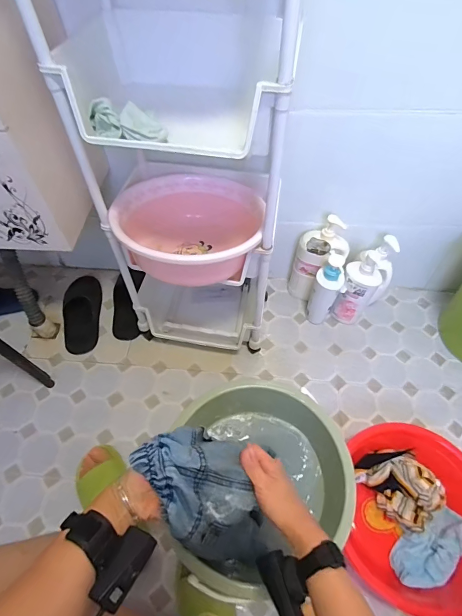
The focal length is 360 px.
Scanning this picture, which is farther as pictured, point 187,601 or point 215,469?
point 187,601

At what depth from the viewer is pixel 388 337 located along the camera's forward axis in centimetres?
105.0

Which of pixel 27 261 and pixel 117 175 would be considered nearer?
pixel 117 175

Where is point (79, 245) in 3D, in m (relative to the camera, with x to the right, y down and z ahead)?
(-0.504, -0.206, 1.184)

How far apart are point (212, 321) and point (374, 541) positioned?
2.193 ft

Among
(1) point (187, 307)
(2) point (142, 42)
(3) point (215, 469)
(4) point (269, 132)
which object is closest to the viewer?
(3) point (215, 469)

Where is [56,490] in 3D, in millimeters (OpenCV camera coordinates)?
(-395, 412, 807)

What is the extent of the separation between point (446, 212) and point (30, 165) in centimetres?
96.1

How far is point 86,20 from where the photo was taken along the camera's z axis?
58.3 cm

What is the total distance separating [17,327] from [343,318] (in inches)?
39.18

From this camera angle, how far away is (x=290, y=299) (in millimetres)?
1125

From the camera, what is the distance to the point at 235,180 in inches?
33.26

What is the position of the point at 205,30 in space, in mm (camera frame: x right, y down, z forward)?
(-44, -486, 626)

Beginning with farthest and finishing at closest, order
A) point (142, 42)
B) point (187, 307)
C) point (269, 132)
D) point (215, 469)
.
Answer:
1. point (187, 307)
2. point (142, 42)
3. point (269, 132)
4. point (215, 469)

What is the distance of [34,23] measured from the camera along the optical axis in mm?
439

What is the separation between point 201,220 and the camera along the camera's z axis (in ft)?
2.585

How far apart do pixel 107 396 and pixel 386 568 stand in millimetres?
744

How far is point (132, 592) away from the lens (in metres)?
0.722

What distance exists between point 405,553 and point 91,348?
0.900 m

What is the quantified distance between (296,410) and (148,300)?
0.546m

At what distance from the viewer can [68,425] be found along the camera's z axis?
2.972 ft

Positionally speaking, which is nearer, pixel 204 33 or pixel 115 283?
pixel 204 33

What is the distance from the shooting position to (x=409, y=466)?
31.20 inches
